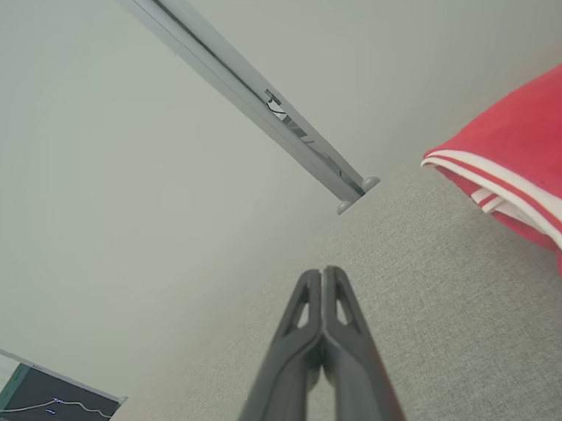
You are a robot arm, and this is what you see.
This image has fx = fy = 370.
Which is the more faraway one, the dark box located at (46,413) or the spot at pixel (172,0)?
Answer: dark box located at (46,413)
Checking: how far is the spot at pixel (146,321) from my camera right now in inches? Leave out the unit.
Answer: 37.6
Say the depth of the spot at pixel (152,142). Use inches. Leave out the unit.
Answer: 28.6
